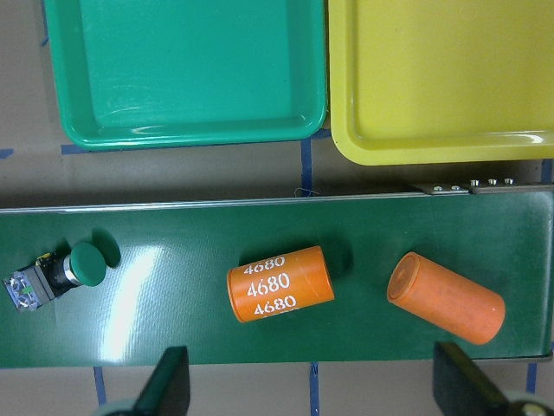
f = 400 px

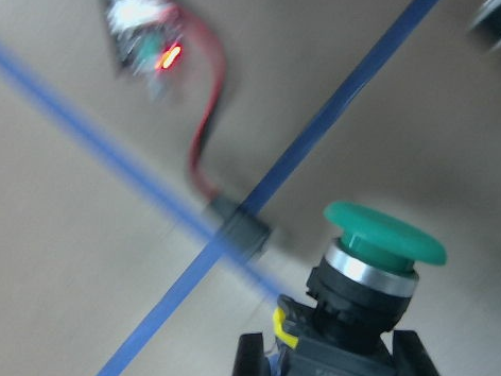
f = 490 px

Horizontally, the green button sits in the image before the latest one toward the left.
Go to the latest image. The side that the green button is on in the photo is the right.
